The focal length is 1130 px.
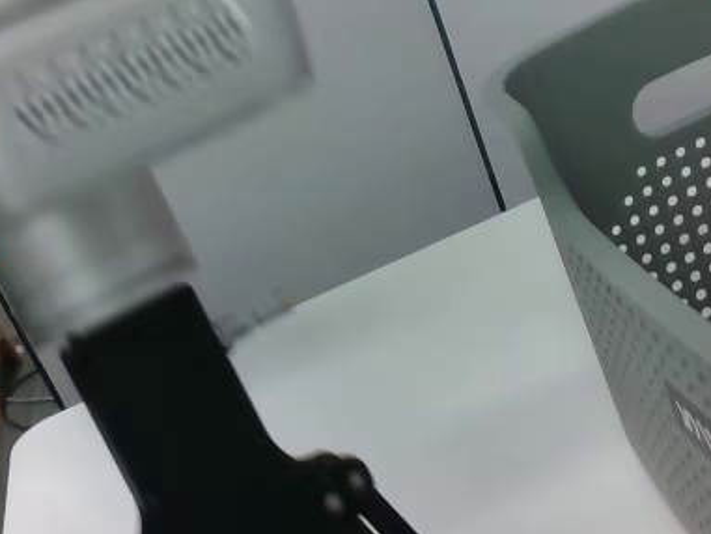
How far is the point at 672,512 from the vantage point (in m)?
0.497

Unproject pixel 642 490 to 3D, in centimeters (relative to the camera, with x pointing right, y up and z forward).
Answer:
(12.7, -9.9, 51.7)

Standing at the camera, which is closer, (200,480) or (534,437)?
(200,480)

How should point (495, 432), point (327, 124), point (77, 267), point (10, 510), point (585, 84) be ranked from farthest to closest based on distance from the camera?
point (327, 124) > point (10, 510) > point (495, 432) > point (585, 84) > point (77, 267)

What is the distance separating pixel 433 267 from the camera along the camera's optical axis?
779 millimetres

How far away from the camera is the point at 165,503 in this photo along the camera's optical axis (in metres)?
0.369

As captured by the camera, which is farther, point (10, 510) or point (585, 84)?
point (10, 510)

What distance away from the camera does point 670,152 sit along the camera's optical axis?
0.530 meters

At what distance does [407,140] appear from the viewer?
0.872 meters

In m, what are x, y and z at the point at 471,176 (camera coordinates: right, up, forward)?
(0.091, 0.071, 0.894)

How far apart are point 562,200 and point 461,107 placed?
45.4cm

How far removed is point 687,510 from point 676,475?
1.8cm

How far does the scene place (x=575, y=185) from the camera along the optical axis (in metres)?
0.520

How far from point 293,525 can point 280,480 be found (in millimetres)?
16

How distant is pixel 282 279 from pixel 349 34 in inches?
7.79

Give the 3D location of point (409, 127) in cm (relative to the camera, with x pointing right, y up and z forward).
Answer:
(4.2, 10.7, 86.9)

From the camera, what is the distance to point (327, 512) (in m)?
0.386

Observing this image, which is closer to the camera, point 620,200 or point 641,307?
point 641,307

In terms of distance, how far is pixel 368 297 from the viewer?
0.774 metres

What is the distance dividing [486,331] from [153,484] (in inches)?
13.62

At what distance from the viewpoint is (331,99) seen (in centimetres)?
84.7

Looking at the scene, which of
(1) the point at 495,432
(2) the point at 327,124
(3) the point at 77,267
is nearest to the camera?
(3) the point at 77,267

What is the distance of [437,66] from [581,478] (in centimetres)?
40.6
